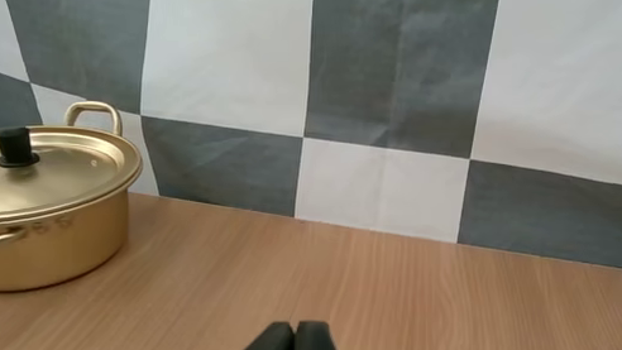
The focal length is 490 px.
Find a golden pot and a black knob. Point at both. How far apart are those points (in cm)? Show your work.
Golden pot: at (37, 216), depth ≈ 31.1 cm
Black knob: at (14, 145), depth ≈ 35.4 cm
Offset across the image ≈ 6.8 cm
Depth offset = 35.4 - 31.1 = 4.3 cm
Total distance = √(offset across the image² + depth offset²) = √(6.8² + 4.3²) = 8.0 cm
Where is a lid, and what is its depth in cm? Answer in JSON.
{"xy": [73, 166], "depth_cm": 37.7}
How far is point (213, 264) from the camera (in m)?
0.398
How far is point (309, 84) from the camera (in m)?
0.453
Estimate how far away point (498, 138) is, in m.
0.432
